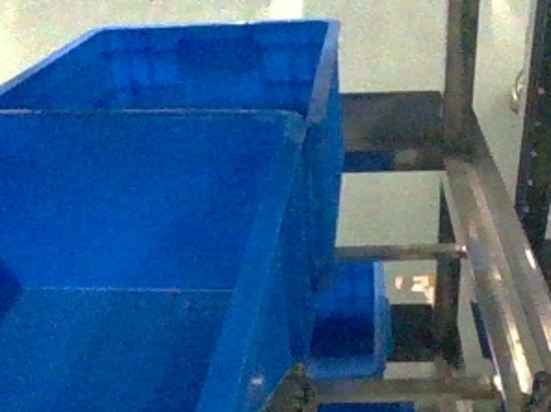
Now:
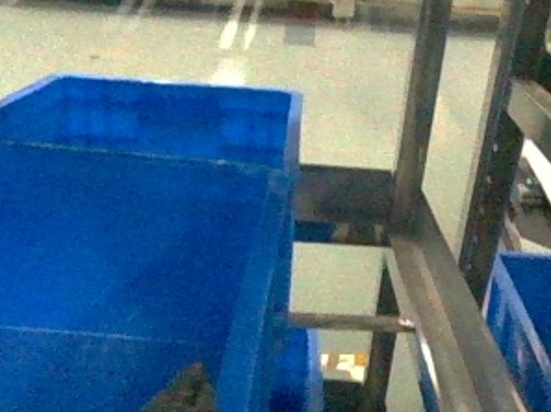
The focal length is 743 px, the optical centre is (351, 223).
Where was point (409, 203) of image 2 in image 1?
[461, 122]
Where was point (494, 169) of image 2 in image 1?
[546, 80]
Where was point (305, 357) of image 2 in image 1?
[372, 284]
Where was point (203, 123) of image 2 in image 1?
[243, 62]
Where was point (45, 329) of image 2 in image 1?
[95, 287]
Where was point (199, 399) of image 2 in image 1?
on the gripper
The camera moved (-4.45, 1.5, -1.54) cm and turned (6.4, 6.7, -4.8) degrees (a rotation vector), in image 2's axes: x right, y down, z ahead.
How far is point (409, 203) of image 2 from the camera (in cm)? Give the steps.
In image 1: (461, 122)
Lens distortion: small
Without the rotation = (461, 122) rotated by (-6.4, -6.7, 4.8) degrees = (377, 212)
Parallax in x = 377 − 409 = -32 px
Pixels from centre = 377 − 351 = 26 px
Depth = (focal length × move right − pixels from centre × move ahead) ÷ parallax = (743 × (-4.45) − 26 × (-1.54)) ÷ (-32) = (-3306.35 − (-40.04)) ÷ (-32) = -3266.31 ÷ (-32) = 102.1 cm
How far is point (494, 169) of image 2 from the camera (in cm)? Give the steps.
In image 1: (546, 80)
Lens distortion: small
Without the rotation = (546, 80) rotated by (-6.4, -6.7, 4.8) degrees = (461, 179)
Parallax in x = 461 − 494 = -33 px
Pixels from centre = 461 − 351 = 110 px
Depth = (focal length × move right − pixels from centre × move ahead) ÷ parallax = (743 × (-4.45) − 110 × (-1.54)) ÷ (-33) = (-3306.35 − (-169.4)) ÷ (-33) = -3136.95 ÷ (-33) = 95.1 cm
